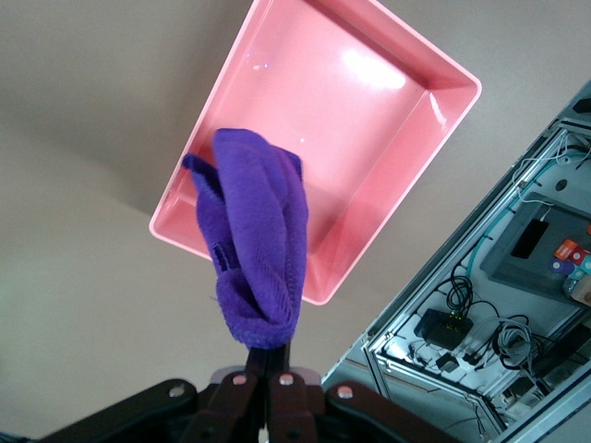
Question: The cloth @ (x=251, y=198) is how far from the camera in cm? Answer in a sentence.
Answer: I'd say 15.8cm.

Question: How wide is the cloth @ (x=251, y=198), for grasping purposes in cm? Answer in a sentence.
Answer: That'd be about 4.8cm.

